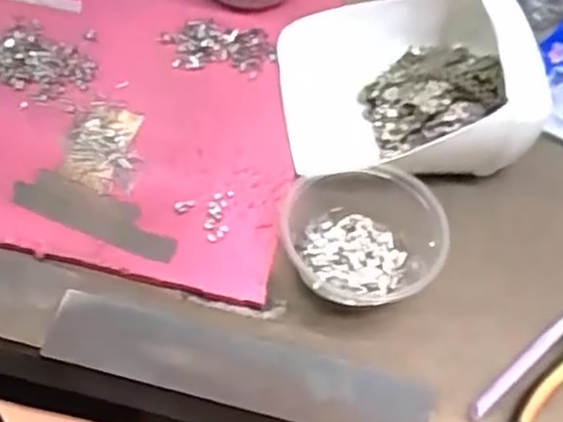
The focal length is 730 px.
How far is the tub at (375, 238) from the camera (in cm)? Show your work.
Opposite edges: (281, 238), (449, 238)
True span ≈ 11.5 cm
Apparent span = 449 - 281 = 168 px
Distance = focal length * true span / apparent span = 730 * 11.5 / 168 = 50.0 cm
